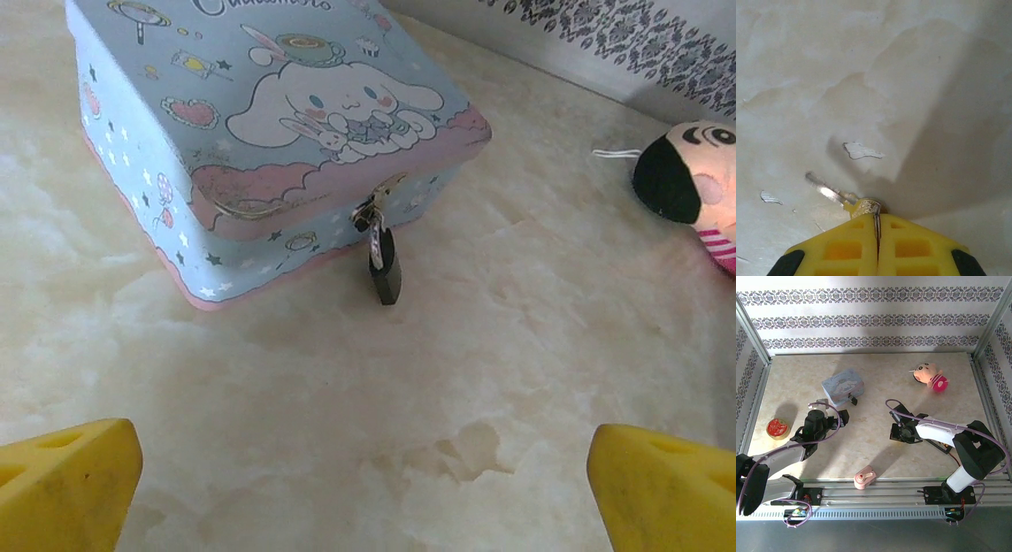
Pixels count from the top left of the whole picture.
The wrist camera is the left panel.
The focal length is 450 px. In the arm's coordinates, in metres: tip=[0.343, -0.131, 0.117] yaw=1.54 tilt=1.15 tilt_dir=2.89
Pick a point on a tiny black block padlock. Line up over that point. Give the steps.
Tiny black block padlock: pixel (384, 265)
Going straight down, the gripper lands at: (241, 518)
Gap right in the image ≈ 0.045 m
Gap up in the image ≈ 0.114 m
Image right, in the arm's axes = (cos(yaw), sin(yaw)) = (cos(1.54), sin(1.54)) = (0.031, 1.000)
Image up, in the arm's axes = (-sin(yaw), cos(yaw)) = (-1.000, 0.031)
Move = gap right × image right + gap up × image up = 0.045 × (0.031, 1.000) + 0.114 × (-1.000, 0.031) = (-0.113, 0.049) m
New position = tip + move = (0.343, -0.131) + (-0.113, 0.049) = (0.230, -0.082) m
Length of the move = √((-0.113)² + 0.049²) = 0.123 m
Lined up before the move (within 0.02 m)? 0.123 ≥ 0.02, so no
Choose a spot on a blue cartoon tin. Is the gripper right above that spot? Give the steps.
Blue cartoon tin: pixel (231, 126)
Going straight down, the gripper lands at: (241, 518)
Gap right in the image ≈ -0.044 m
Gap up in the image ≈ 0.118 m
Image right, in the arm's axes = (cos(yaw), sin(yaw)) = (cos(1.54), sin(1.54)) = (0.031, 1.000)
Image up, in the arm's axes = (-sin(yaw), cos(yaw)) = (-1.000, 0.031)
Move = gap right × image right + gap up × image up = -0.044 × (0.031, 1.000) + 0.118 × (-1.000, 0.031) = (-0.119, -0.040) m
New position = tip + move = (0.343, -0.131) + (-0.119, -0.040) = (0.224, -0.171) m
Length of the move = √((-0.119)² + (-0.040)²) = 0.126 m
Lined up (within 0.02 m)? 0.126 ≥ 0.02, so no
